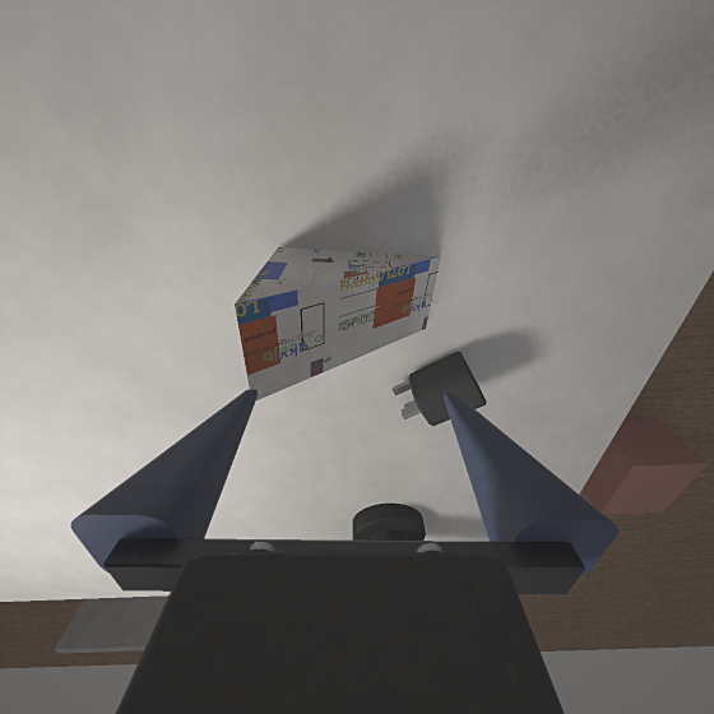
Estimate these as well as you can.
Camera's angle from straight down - 34°
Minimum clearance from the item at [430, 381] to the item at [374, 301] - 3 centimeters
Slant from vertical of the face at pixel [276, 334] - 50°
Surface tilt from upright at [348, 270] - 0°
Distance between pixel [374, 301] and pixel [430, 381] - 8 centimeters
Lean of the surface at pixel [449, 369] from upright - 1°
